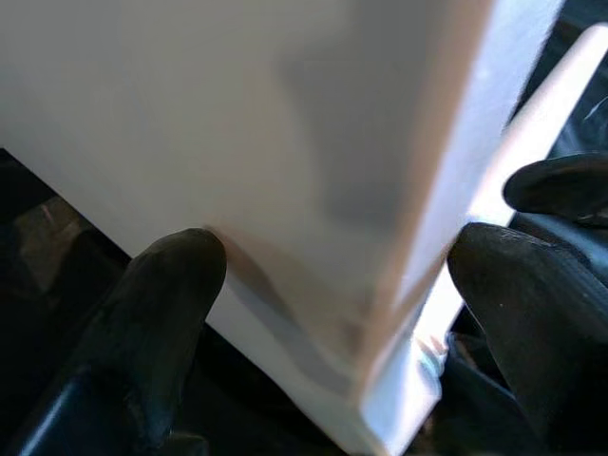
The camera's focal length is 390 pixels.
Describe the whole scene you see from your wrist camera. A large, pale, flat-sided object with a straight edge fills much of the view, blurry from being so close. Dark, rounded gripper fingers reach in from the left and right sides. The background is mostly dark, with a pale strip running along the right.
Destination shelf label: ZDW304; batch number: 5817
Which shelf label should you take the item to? The item should go to the shelf labelled ZDW304.
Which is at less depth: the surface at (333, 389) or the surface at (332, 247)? surface at (332, 247)
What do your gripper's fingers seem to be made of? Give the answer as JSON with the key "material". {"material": "rubber or soft plastic"}
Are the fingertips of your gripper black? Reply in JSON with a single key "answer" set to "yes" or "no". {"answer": "yes"}
